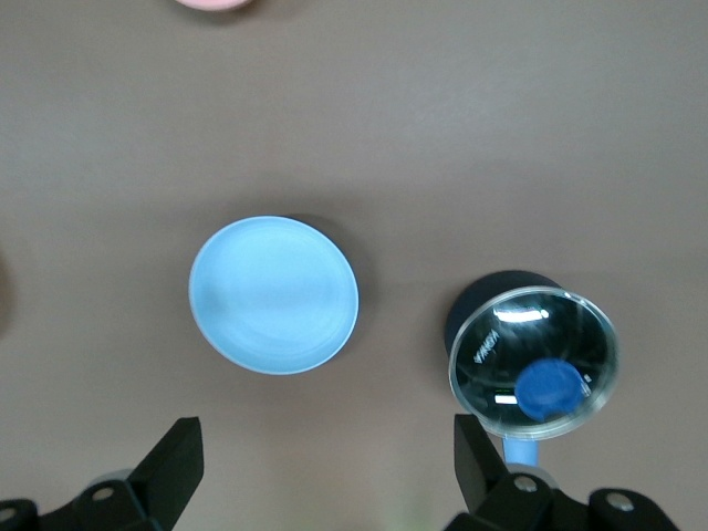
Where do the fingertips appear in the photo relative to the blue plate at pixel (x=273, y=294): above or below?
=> Below.
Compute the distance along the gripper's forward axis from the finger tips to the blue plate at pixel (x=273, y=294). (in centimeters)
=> 35.7 cm.
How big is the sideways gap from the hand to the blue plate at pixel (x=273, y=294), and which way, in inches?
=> Left: 3.4 in.
